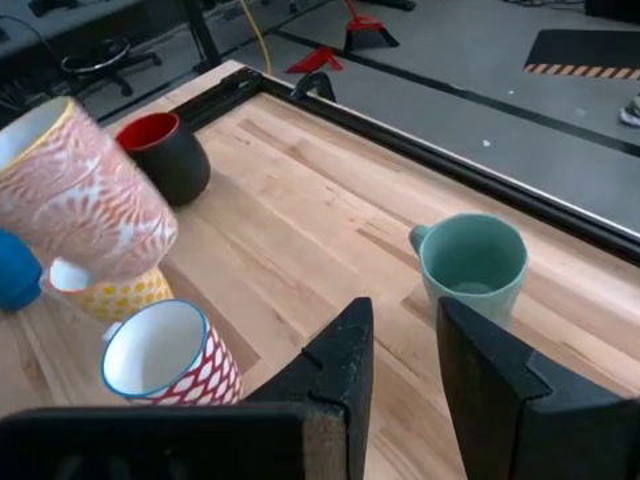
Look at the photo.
Input: the depth at the surface at (402, 190)?
Options: 0.388 m | 0.558 m
Output: 0.558 m
Input: From where this photo was taken, how far away is the surface at (258, 22)?
Options: 5.579 m | 9.020 m | 2.134 m | 3.450 m
Output: 3.450 m
Input: depth from camera for the surface at (411, 354)
Options: 0.405 m | 0.716 m | 0.230 m | 1.264 m
Output: 0.405 m
Input: Measure the surface at (178, 134) to the surface at (383, 148), straight line.
Options: 0.131 m | 0.586 m | 0.277 m | 0.062 m
Output: 0.277 m
Input: At what distance from the camera does the surface at (583, 35) appear?
Options: 1.284 m | 0.721 m | 4.078 m | 2.289 m
Output: 2.289 m
